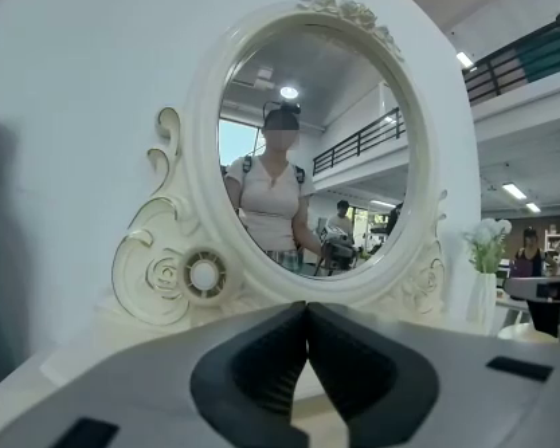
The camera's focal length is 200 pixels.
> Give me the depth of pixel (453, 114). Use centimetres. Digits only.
50.9
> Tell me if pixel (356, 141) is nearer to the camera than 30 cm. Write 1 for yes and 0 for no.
0
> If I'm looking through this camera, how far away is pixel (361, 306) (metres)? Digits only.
0.348
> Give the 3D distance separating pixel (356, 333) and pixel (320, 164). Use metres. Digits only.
0.362
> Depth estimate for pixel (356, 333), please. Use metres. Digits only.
0.074
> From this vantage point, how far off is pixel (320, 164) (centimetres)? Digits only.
39.1
